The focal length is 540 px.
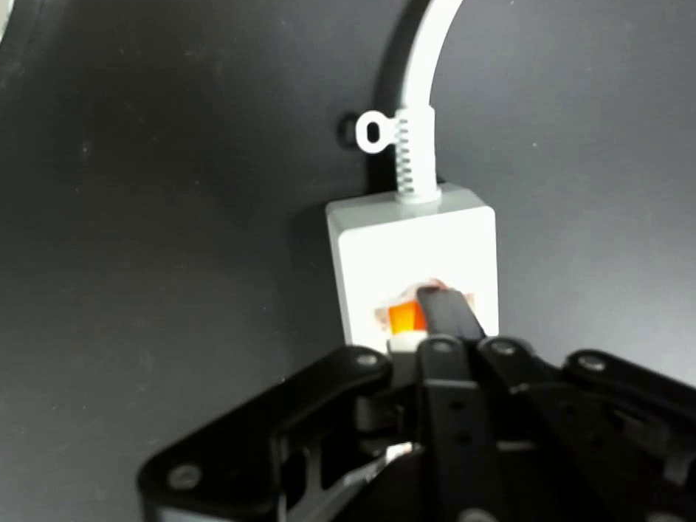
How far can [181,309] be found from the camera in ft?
0.660

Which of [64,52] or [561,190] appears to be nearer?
[64,52]

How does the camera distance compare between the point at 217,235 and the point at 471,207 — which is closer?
the point at 471,207

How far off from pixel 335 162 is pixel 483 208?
55 mm

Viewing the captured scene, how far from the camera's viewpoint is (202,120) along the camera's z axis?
0.589 ft

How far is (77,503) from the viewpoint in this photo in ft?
0.733

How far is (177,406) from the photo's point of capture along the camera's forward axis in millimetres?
215

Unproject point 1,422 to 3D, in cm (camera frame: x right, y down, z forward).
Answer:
(-13.3, 6.2, 20.6)

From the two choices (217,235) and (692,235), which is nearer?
(217,235)

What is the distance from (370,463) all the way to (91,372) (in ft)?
0.431

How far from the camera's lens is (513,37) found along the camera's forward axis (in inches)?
7.29

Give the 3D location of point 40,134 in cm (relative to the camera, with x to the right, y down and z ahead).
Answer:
(-9.9, -4.1, 17.4)

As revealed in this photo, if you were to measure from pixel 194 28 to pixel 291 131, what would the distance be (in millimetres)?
43

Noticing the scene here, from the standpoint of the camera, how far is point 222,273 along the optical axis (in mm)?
199

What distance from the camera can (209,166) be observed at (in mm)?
185

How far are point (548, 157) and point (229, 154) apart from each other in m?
0.116

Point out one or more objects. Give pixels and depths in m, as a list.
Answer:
- small orange rocker (404, 318): 0.172 m

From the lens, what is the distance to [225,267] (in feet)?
0.649
